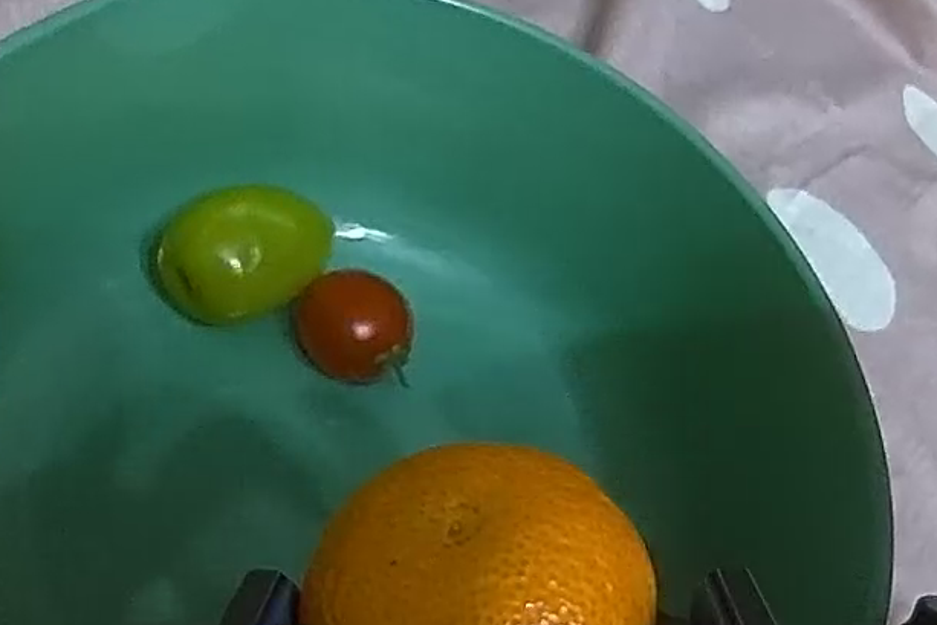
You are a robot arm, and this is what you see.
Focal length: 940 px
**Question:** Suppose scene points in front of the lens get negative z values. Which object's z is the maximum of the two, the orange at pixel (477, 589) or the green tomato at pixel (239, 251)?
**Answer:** the orange

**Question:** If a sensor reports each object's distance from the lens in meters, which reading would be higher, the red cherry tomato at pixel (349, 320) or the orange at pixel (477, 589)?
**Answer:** the red cherry tomato

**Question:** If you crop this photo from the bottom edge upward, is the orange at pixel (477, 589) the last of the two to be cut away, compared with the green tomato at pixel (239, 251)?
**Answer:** no

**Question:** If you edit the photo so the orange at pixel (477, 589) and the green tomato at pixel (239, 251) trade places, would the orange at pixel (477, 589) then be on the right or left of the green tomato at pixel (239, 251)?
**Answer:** left

